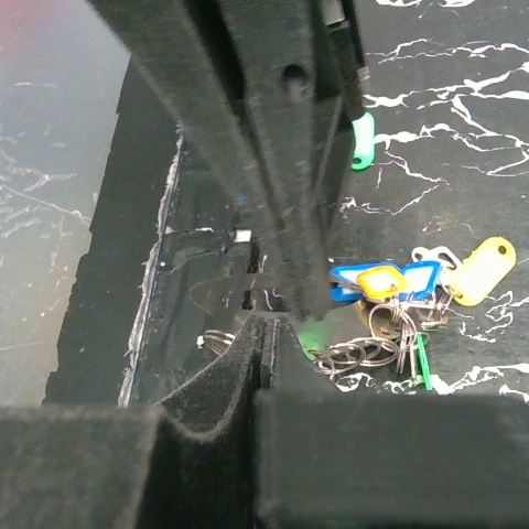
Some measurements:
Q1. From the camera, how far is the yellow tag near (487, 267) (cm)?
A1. 28.3

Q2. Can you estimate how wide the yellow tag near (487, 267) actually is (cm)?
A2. 2.2

